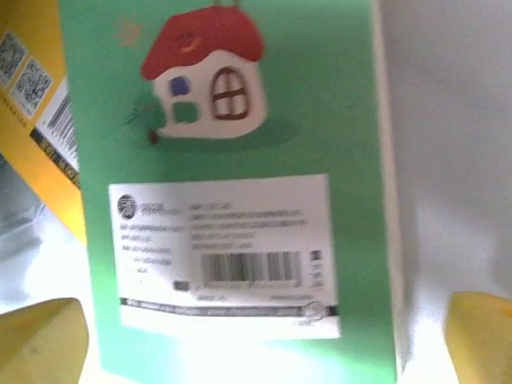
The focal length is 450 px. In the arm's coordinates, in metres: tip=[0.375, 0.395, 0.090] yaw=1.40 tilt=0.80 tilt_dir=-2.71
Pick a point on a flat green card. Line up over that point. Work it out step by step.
Flat green card: pixel (235, 23)
Going straight down, the gripper lands at: (299, 305)
Offset right in the image: about -0.007 m
Offset up in the image: about 0.068 m
Image right, in the arm's axes = (cos(yaw), sin(yaw)) = (cos(1.40), sin(1.40)) = (0.170, 0.985)
Image up, in the arm's axes = (-sin(yaw), cos(yaw)) = (-0.985, 0.170)
Move = offset right * image right + offset up * image up = -0.007 * (0.170, 0.985) + 0.068 * (-0.985, 0.170) = (-0.068, 0.005) m
Goal = tip + move = (0.375, 0.395) + (-0.068, 0.005) = (0.307, 0.400) m
Distance to move = sqrt((-0.068)^2 + 0.005^2) = 0.068 m
Lined up already (within 0.02 m)? 0.068 >= 0.02, so no
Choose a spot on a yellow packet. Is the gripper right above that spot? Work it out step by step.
Yellow packet: pixel (8, 91)
Going straight down, the gripper lands at: (299, 305)
Offset right in the image: about -0.110 m
Offset up in the image: about 0.070 m
Image right, in the arm's axes = (cos(yaw), sin(yaw)) = (cos(1.40), sin(1.40)) = (0.170, 0.985)
Image up, in the arm's axes = (-sin(yaw), cos(yaw)) = (-0.985, 0.170)
Move = offset right * image right + offset up * image up = -0.110 * (0.170, 0.985) + 0.070 * (-0.985, 0.170) = (-0.088, -0.096) m
Goal = tip + move = (0.375, 0.395) + (-0.088, -0.096) = (0.287, 0.299) m
Distance to move = sqrt((-0.088)^2 + (-0.096)^2) = 0.130 m
Lined up (within 0.02 m)? 0.130 >= 0.02, so no
